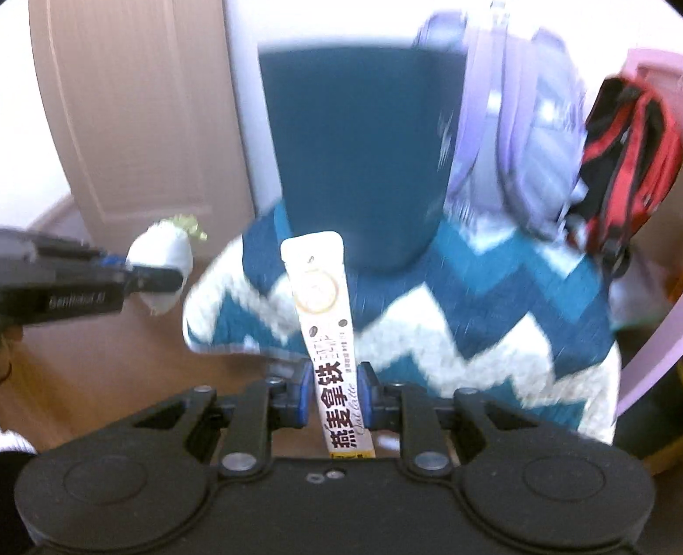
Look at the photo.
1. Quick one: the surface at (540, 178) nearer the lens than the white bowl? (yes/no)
Not found.
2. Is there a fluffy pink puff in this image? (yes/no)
No.
3. Give a pixel on a zigzag blanket, and its distance along the optical axis in mm.
(452, 326), 365 mm
4. Locate a latte sachet and estimate the distance from the camera (mm).
(327, 326), 124 mm
